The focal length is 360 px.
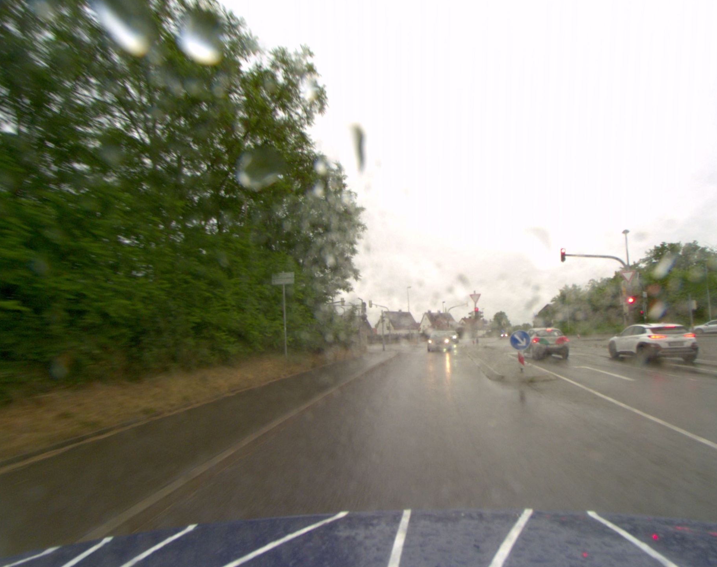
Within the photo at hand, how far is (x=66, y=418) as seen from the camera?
19.1 feet

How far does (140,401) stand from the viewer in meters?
7.11

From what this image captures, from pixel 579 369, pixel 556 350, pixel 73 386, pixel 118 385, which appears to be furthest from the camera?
pixel 556 350

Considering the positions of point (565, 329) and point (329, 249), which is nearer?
point (329, 249)

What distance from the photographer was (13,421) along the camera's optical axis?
17.6 ft

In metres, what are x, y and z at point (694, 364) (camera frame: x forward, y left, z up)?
(11.57, -12.68, -2.95)

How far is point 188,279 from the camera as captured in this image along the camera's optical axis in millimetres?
9371

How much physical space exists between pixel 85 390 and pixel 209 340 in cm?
327

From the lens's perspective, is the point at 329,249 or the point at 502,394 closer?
the point at 502,394

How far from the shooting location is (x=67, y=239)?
6.82 metres

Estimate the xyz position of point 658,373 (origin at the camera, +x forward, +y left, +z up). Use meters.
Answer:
(11.55, -11.15, -3.24)

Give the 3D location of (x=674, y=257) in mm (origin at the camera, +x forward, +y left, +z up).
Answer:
(51551, -50468, 4441)

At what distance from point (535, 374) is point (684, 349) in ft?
20.5

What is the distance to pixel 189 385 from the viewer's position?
860 cm

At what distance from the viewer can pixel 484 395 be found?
8.18m

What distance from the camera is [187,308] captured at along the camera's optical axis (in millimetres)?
9620

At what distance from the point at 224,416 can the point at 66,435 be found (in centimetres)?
224

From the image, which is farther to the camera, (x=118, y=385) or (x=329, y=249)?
(x=329, y=249)

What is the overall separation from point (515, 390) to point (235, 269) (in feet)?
29.5

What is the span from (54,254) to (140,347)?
6.50 ft

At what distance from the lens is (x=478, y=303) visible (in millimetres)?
24757

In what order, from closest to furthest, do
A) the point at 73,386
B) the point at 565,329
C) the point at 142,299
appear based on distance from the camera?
1. the point at 73,386
2. the point at 142,299
3. the point at 565,329

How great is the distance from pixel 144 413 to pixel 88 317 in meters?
1.83
